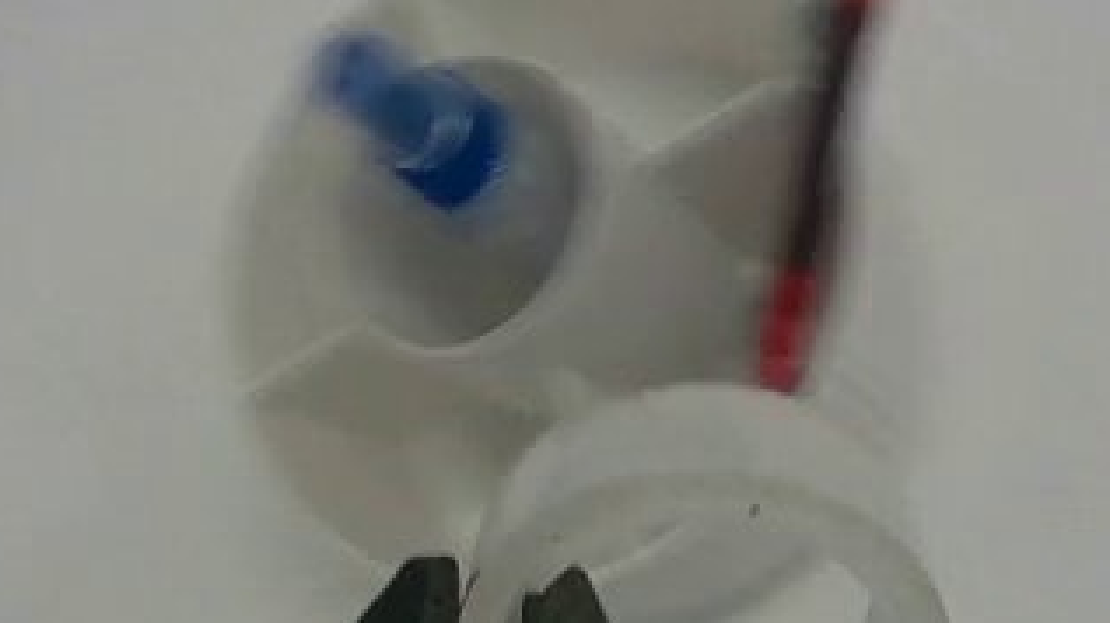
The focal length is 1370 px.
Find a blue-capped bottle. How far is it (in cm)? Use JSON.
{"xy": [414, 127], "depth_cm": 24.5}
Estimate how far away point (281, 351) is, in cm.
30.8
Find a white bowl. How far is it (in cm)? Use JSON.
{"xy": [334, 404], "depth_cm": 30.5}
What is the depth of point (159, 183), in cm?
46.3
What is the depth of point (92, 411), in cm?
45.4
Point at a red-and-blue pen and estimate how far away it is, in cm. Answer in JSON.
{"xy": [817, 106], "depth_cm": 25.7}
